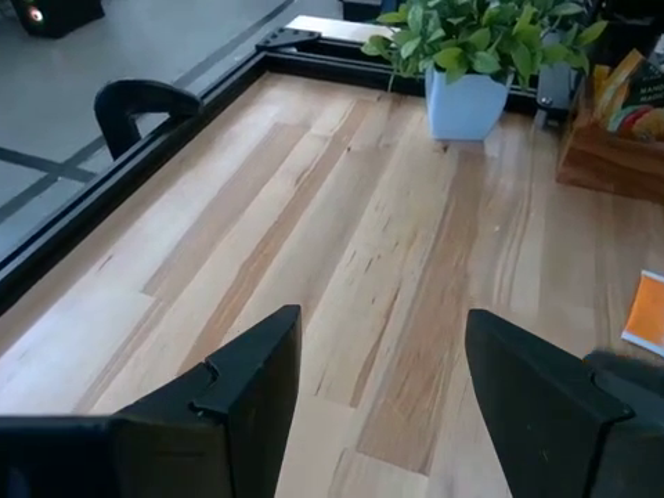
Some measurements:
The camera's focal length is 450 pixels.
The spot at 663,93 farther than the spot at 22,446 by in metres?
about 0.292 m

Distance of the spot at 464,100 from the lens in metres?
about 0.376 m

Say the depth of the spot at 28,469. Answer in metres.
about 0.035 m

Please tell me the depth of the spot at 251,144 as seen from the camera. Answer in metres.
about 0.421 m

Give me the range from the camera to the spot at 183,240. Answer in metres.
about 0.332 m

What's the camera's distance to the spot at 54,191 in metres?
about 1.806 m

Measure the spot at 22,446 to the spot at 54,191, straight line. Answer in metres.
about 2.082 m

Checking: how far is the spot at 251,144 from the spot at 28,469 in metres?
about 0.405 m

